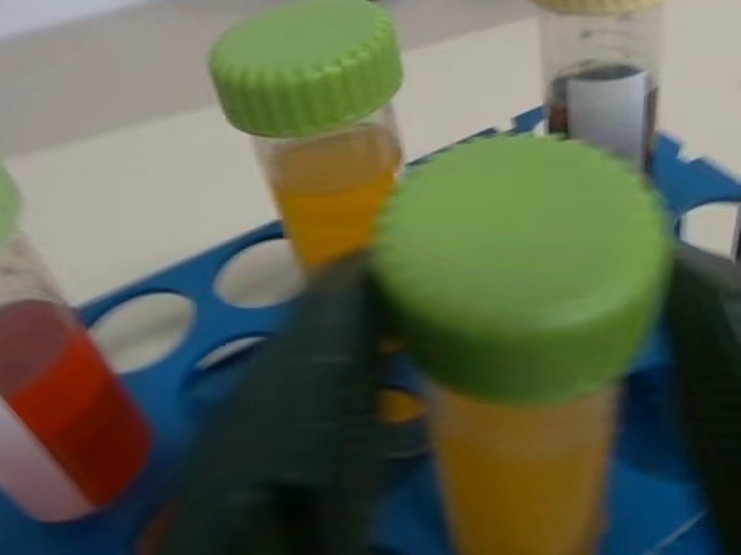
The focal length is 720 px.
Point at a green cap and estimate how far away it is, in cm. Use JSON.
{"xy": [521, 256], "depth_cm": 8.5}
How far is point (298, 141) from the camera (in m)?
0.128
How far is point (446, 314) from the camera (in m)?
0.081
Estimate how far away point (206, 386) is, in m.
0.167
